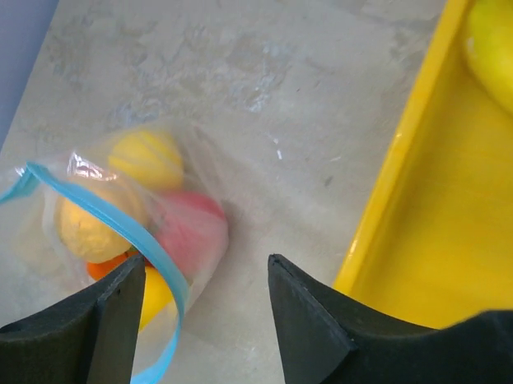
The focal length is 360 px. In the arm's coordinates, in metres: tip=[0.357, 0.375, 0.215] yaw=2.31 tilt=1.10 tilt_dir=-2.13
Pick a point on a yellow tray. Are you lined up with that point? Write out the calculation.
Yellow tray: pixel (450, 256)
Spot straight below the gripper: (309, 274)
Error right in the image ≈ 0.107 m
Error up in the image ≈ 0.012 m
Image right, in the arm's axes = (cos(yaw), sin(yaw)) = (cos(2.31), sin(2.31)) = (-0.674, 0.739)
Image up, in the arm's axes = (-sin(yaw), cos(yaw)) = (-0.739, -0.674)
Move = error right · image right + error up · image up = 0.107 · (-0.674, 0.739) + 0.012 · (-0.739, -0.674) = (-0.081, 0.071) m
New position = tip + move = (0.357, 0.375) + (-0.081, 0.071) = (0.276, 0.446) m
Length of the move = √((-0.081)² + 0.071²) = 0.108 m
Lined up (within 0.02 m)? 0.108 ≥ 0.02, so no
